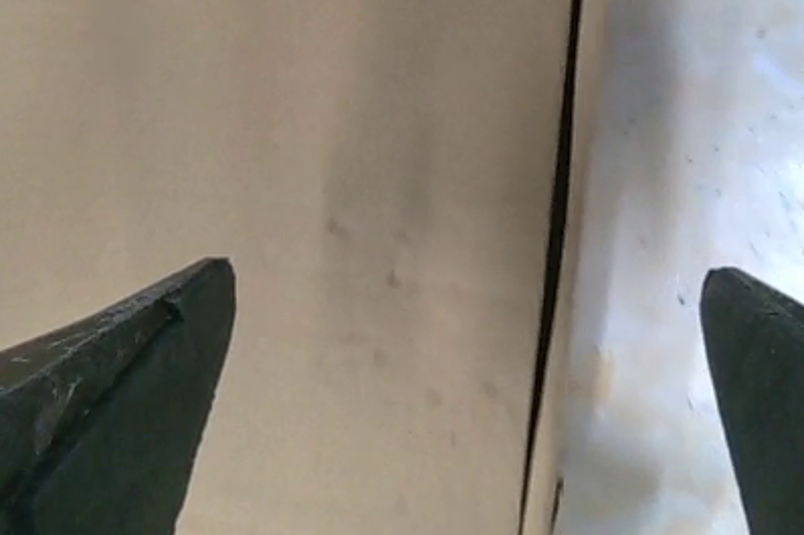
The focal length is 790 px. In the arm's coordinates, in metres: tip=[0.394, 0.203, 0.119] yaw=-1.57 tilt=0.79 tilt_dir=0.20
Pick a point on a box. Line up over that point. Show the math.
Box: pixel (144, 43)
Going straight down, the gripper lands at: (491, 254)
Error right in the image: about -0.085 m
Error up in the image: about 0.048 m
Image right, in the arm's axes = (cos(yaw), sin(yaw)) = (cos(-1.57), sin(-1.57)) = (0.001, -1.000)
Image up, in the arm's axes = (-sin(yaw), cos(yaw)) = (1.000, 0.001)
Move = error right * image right + error up * image up = -0.085 * (0.001, -1.000) + 0.048 * (1.000, 0.001) = (0.048, 0.085) m
New position = tip + move = (0.394, 0.203) + (0.048, 0.085) = (0.442, 0.288) m
Distance to move = sqrt(0.048^2 + 0.085^2) = 0.098 m
Lined up before moving (within 0.02 m)? 0.098 >= 0.02, so no
